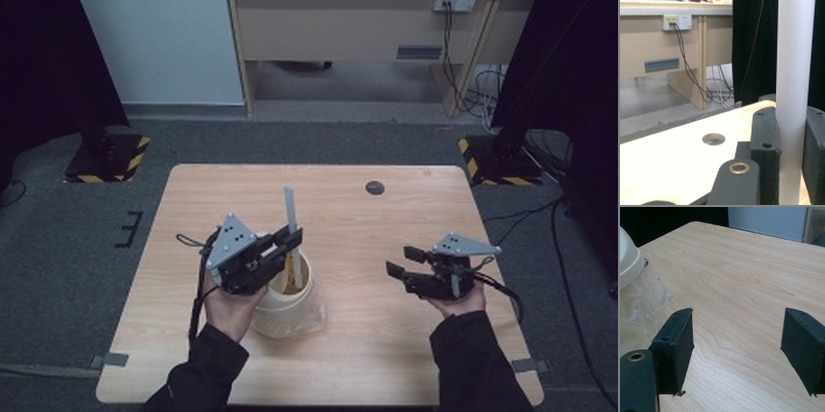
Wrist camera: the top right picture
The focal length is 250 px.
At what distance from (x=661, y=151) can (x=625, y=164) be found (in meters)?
0.07

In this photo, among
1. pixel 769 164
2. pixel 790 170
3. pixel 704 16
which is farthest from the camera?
pixel 704 16

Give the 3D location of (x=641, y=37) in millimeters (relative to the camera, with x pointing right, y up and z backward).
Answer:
(-438, 355, -1495)

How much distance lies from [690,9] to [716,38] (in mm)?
261

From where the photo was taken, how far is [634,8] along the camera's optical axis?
1398 millimetres

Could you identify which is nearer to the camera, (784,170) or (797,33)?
(797,33)

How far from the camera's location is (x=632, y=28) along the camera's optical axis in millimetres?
1449

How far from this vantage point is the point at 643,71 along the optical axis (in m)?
1.58

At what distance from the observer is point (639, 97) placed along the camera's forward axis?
2.05 metres

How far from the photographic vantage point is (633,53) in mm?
1506

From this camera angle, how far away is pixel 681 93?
2114 millimetres

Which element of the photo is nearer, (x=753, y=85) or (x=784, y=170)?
(x=784, y=170)

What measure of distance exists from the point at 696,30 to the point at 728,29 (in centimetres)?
24.2

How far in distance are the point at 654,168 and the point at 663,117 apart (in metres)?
1.35

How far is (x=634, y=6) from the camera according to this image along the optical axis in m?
1.41

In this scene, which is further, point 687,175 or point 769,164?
point 687,175

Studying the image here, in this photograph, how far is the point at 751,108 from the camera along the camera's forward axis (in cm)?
68.1

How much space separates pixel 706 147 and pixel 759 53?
1121 mm

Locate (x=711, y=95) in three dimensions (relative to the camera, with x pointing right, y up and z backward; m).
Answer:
(-0.082, 0.060, -2.095)

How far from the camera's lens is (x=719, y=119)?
62.7 cm

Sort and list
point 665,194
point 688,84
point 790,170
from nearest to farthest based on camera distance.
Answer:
point 790,170 → point 665,194 → point 688,84

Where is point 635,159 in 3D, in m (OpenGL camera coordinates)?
(-0.157, -0.105, -0.490)

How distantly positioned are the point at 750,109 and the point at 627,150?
30.8 cm
